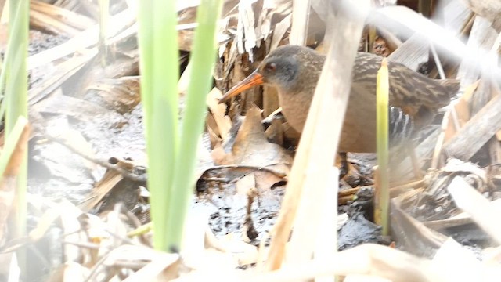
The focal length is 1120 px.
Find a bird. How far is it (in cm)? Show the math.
Location: (362, 94)
Edges: (236, 84), (445, 106)
Apparent size = sqrt((445 - 236)^2 + (106 - 84)^2) = 210 px
Real size ≈ 17.4 cm
Depth = focal length * real size / apparent size = 1120 * 17.4 / 210 = 92.8 cm
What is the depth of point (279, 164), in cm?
89.2
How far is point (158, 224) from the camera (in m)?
0.623
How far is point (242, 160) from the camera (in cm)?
89.6
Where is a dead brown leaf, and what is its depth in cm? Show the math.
Location: (255, 151)
Edges: (237, 134), (282, 178)
Apparent size = sqrt((282 - 237)^2 + (178 - 134)^2) = 63 px
Real size ≈ 5.1 cm
Depth = focal length * real size / apparent size = 1120 * 5.1 / 63 = 90.7 cm
